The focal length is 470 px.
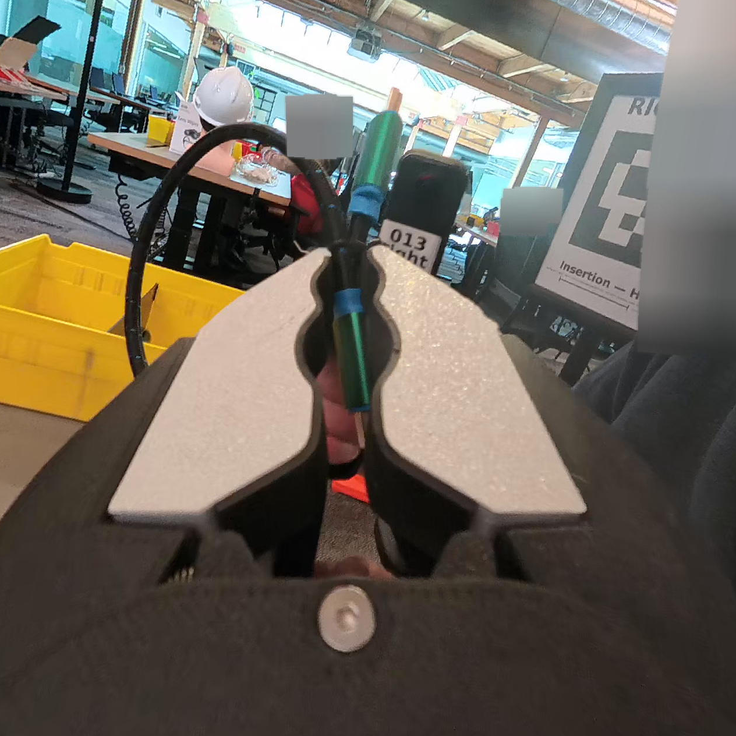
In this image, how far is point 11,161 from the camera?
357.9 cm

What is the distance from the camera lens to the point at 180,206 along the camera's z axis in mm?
1731

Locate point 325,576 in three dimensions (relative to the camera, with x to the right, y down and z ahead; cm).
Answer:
(-3.3, 15.1, 38.6)

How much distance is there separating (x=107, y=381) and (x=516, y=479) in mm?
439

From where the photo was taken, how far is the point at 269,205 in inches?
70.31

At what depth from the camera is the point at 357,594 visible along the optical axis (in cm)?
5.6

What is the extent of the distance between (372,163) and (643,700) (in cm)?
12.3

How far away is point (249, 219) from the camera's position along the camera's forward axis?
3070 millimetres

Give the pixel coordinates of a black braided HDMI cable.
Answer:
[140, 255]

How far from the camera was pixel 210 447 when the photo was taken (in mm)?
74

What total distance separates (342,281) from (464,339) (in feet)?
0.156

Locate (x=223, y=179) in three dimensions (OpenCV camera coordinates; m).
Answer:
(-0.542, -0.720, 1.642)

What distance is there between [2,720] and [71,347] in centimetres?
42.5

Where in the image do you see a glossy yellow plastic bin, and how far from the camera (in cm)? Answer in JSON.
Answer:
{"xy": [32, 326], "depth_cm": 38.7}

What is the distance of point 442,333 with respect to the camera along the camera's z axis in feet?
0.311

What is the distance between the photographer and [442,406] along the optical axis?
0.265ft
